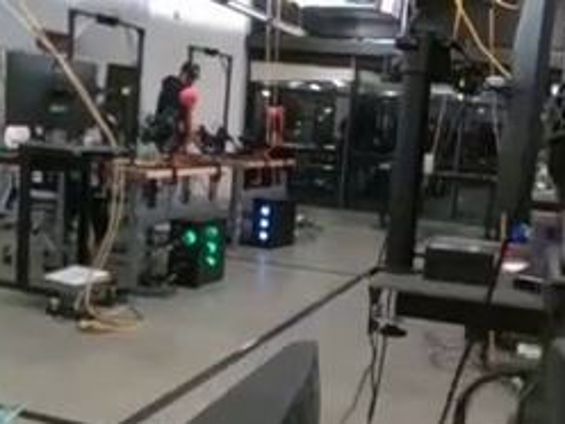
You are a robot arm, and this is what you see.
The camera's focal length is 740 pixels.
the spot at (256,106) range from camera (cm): 576
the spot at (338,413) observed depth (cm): 303
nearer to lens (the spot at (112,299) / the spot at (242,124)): spot at (112,299)
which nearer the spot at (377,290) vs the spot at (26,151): spot at (377,290)
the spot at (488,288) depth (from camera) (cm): 112
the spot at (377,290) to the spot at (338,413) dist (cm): 199
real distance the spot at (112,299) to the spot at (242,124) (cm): 185
